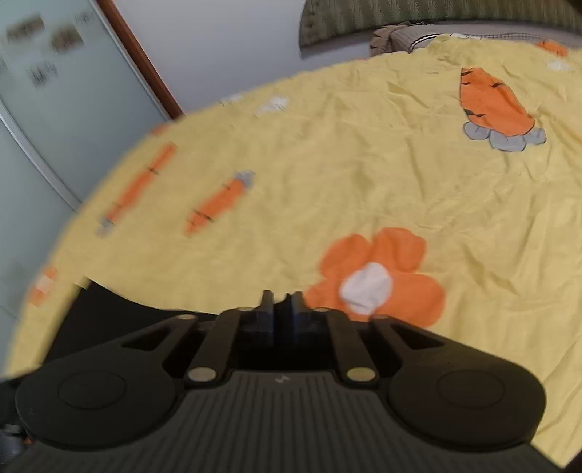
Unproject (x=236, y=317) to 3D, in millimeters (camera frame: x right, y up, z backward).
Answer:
(-17, -29, -92)

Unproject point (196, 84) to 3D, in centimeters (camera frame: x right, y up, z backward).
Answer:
(-44.7, 76.0, -116.4)

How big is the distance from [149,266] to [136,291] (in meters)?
0.031

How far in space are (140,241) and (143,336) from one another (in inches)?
10.88

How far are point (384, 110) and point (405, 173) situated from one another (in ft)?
0.399

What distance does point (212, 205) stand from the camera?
0.295m

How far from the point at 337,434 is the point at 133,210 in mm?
437

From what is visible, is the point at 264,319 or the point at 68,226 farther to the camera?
the point at 68,226

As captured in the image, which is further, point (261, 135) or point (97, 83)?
point (97, 83)

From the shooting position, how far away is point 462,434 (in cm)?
3.2

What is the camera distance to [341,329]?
82 mm

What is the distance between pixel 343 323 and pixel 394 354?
24 mm

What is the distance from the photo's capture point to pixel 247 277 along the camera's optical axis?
207 mm

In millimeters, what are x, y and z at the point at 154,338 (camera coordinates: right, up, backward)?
(-41, -33, -74)

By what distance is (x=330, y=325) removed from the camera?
86mm

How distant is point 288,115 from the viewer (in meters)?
0.367

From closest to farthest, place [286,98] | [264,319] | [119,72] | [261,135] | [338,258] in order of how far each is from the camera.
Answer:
[264,319]
[338,258]
[261,135]
[286,98]
[119,72]

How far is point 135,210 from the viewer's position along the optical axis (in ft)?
1.245

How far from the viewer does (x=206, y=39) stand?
96.6cm

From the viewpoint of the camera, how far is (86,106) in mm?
824

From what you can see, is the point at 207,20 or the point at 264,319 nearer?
the point at 264,319

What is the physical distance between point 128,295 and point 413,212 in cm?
28.3

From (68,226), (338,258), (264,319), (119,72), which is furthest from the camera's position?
(119,72)
